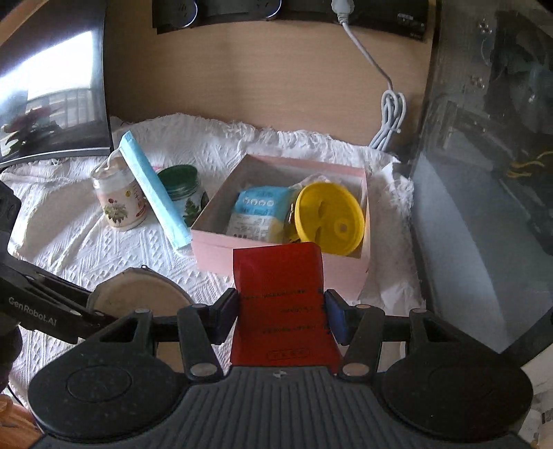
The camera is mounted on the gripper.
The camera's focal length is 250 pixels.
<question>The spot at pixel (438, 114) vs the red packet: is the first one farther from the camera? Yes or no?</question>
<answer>Yes.</answer>
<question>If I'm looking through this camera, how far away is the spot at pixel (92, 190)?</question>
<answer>42.0 cm.</answer>
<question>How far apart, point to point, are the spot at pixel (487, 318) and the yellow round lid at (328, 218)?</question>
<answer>21.1 cm.</answer>
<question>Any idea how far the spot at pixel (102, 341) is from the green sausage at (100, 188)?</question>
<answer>I can't see the green sausage here.</answer>
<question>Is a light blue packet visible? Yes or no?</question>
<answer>Yes.</answer>
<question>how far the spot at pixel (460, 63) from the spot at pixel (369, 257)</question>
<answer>25.6 cm.</answer>
